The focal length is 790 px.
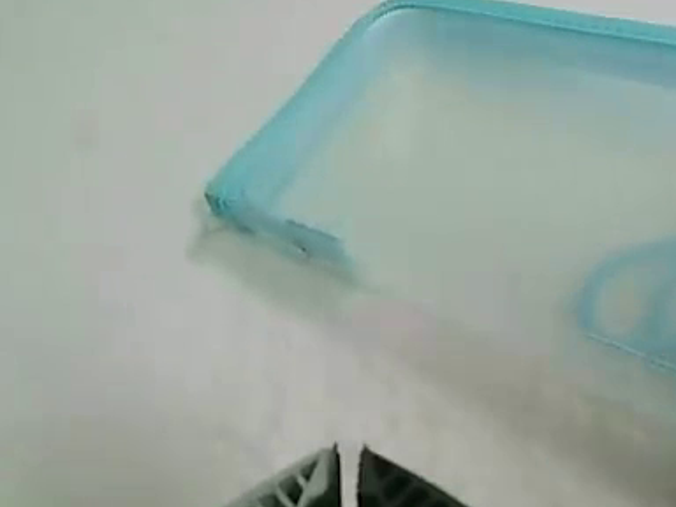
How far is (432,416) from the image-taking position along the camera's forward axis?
0.827ft

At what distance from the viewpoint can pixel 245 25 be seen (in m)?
0.36

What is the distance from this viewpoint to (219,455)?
26.4 cm

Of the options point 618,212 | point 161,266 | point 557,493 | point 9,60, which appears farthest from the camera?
point 9,60

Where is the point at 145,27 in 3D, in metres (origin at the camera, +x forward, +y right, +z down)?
(0.376, -0.088, -0.103)

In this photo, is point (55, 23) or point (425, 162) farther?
point (55, 23)

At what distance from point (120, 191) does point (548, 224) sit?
17.2 centimetres

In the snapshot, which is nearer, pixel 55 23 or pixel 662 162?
pixel 662 162

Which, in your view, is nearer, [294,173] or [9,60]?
[294,173]

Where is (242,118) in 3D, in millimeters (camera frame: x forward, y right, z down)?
(334, -39, -55)

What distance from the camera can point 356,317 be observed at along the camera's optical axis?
0.28 m

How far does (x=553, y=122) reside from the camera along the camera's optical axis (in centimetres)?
29.3

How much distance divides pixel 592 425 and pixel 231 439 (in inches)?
4.63

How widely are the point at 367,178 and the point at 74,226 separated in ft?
0.40

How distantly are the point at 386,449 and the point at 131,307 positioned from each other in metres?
0.12

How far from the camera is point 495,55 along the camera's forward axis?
31.6 cm

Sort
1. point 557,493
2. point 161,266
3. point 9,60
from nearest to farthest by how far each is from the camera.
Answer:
1. point 557,493
2. point 161,266
3. point 9,60

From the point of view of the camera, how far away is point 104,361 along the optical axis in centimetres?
29.4

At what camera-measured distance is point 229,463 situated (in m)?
0.26

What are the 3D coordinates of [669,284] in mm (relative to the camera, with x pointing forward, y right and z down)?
(254, 108, 10)

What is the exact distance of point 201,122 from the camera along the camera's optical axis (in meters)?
0.34

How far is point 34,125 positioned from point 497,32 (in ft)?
0.67

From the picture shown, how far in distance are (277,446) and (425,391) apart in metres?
0.05
